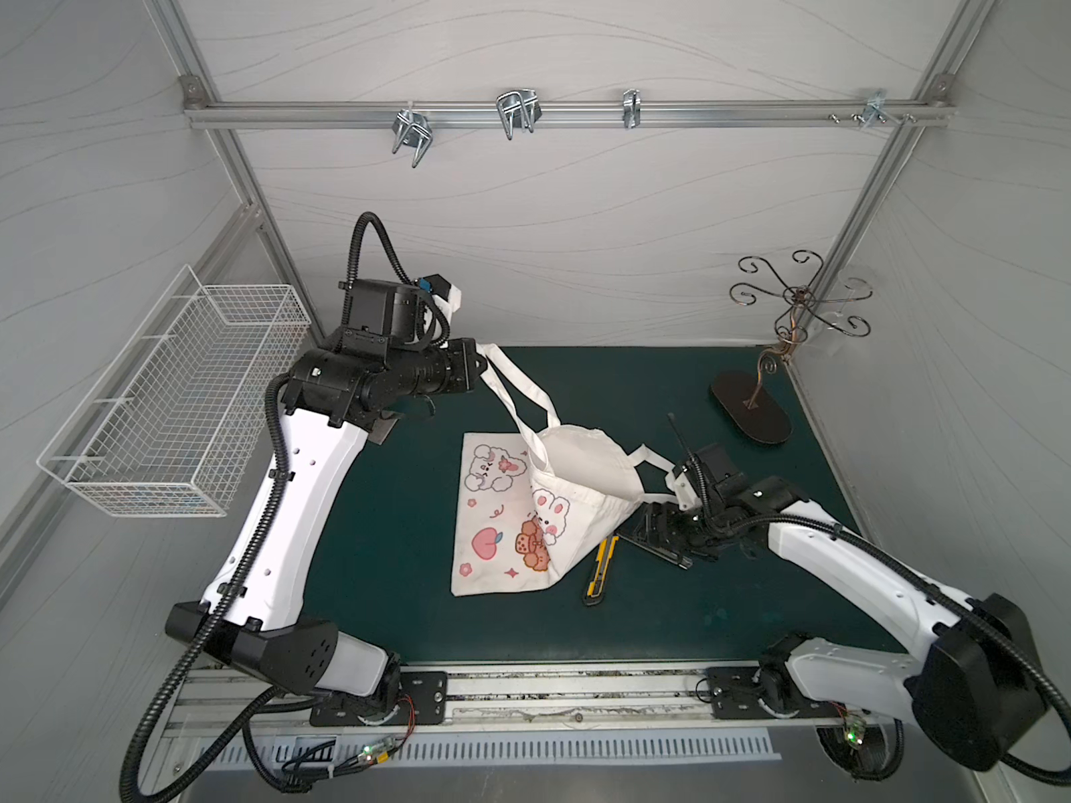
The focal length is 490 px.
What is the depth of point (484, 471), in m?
1.008
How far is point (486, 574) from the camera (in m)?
0.869
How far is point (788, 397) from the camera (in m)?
1.159
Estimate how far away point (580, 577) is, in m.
0.852
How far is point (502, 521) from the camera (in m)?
0.934
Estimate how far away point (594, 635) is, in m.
0.833
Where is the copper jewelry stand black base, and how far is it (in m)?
(735, 393), 1.114 m
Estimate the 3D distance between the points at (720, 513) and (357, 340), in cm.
48.2
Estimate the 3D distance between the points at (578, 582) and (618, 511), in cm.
14.2
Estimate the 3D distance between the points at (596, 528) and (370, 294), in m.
0.553
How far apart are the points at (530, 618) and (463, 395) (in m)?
0.457
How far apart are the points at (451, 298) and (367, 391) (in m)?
0.214
